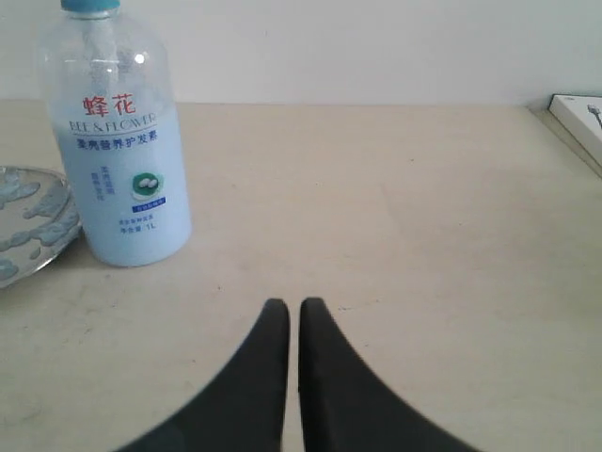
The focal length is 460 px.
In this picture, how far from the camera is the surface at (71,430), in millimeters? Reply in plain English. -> The range from the camera to the surface at (71,430) is 272 mm.
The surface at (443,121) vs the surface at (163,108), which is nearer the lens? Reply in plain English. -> Checking the surface at (443,121) against the surface at (163,108), the one with less depth is the surface at (163,108).
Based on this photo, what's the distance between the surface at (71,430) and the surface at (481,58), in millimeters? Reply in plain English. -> The estimated distance from the surface at (481,58) to the surface at (71,430) is 625 mm.
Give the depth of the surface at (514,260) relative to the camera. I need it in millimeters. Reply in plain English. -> The camera is separated from the surface at (514,260) by 404 mm.
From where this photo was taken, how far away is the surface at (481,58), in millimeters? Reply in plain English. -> In camera coordinates, the surface at (481,58) has a depth of 639 mm.
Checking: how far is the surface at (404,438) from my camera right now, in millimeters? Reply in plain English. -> The surface at (404,438) has a depth from the camera of 62 mm.
